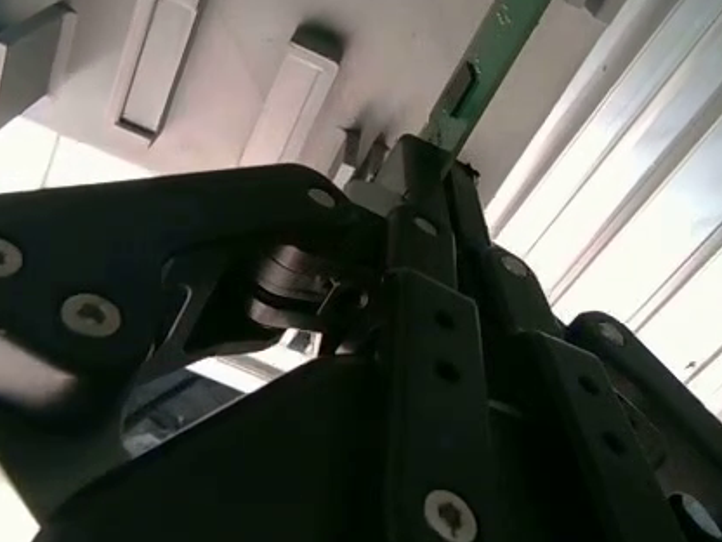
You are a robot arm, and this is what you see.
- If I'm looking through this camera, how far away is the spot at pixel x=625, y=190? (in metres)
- 0.255 metres.
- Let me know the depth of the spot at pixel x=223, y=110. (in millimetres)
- 239 millimetres.
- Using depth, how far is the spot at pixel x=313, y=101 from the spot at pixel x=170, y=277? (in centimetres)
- 14.4 centimetres.
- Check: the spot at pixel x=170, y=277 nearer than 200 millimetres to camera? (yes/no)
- Yes.
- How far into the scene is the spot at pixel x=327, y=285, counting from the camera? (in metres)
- 0.116 metres.
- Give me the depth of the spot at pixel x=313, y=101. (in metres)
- 0.224 metres.
